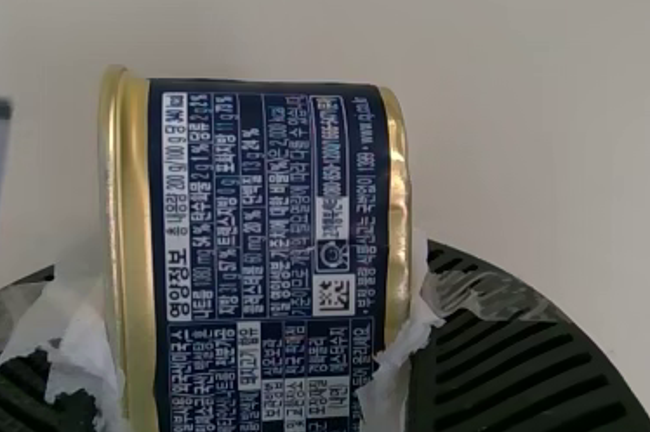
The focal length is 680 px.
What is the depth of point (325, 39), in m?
0.229
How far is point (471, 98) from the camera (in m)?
0.230
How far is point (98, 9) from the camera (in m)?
0.229
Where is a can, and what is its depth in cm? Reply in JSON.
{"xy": [259, 196], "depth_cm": 10.2}
